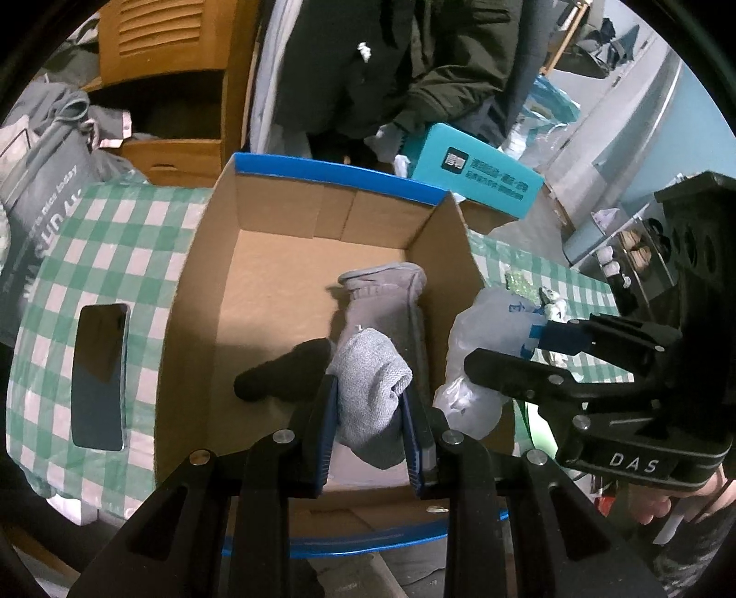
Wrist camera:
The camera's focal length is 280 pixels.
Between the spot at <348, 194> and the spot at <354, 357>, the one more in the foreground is the spot at <354, 357>.
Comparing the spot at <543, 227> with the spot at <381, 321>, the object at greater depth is the spot at <543, 227>.
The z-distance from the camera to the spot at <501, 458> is 7.0 cm.
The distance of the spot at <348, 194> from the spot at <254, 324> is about 16.4 cm.
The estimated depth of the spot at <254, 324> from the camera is 26.8 cm.
